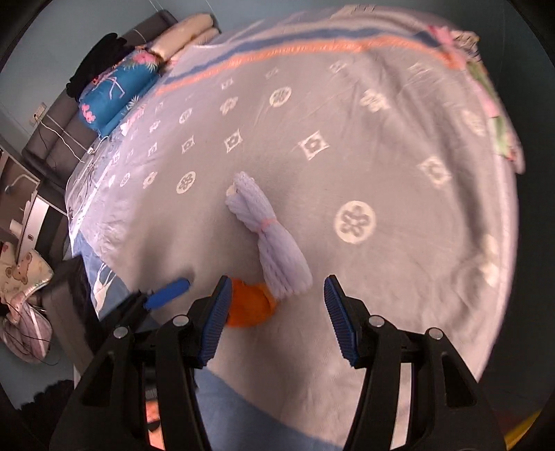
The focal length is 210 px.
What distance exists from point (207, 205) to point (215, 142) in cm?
13.8

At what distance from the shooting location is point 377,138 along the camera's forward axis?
0.766 feet

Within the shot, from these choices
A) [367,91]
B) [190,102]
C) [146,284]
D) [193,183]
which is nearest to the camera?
[367,91]

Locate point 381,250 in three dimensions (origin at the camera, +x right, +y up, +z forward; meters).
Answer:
(0.099, -0.025, 0.190)

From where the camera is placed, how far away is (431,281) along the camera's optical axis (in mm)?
157

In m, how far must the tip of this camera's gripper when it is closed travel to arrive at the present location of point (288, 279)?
0.066

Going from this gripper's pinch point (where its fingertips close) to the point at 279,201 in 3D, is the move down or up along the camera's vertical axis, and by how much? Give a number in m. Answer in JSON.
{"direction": "up", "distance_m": 0.065}

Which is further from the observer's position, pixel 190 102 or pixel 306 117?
pixel 190 102

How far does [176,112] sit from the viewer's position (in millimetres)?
497

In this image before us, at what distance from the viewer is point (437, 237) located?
0.169 m

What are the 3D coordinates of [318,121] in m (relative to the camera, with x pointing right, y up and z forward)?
(0.057, 0.149, 0.279)

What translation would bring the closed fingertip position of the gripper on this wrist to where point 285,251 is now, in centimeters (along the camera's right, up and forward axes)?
(0.5, 1.2, 6.4)

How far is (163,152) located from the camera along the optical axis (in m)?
0.439

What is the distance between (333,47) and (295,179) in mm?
377

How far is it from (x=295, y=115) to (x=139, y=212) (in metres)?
0.361

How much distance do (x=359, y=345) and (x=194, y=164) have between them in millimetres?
386

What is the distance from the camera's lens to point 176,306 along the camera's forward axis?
9.86 inches

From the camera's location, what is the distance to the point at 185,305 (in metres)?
0.247

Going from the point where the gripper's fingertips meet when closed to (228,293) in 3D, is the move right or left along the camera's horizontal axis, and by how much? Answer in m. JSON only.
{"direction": "left", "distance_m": 0.029}

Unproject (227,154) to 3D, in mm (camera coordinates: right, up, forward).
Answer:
(-85, 118, 336)

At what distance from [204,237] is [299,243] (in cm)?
13.7

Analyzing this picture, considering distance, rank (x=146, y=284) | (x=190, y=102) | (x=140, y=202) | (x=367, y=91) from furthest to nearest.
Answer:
(x=190, y=102) > (x=140, y=202) > (x=146, y=284) > (x=367, y=91)

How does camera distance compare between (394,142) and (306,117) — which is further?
(306,117)

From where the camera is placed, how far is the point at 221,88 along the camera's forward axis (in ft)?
1.462

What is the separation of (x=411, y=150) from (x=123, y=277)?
507mm

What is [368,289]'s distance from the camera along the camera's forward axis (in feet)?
0.591
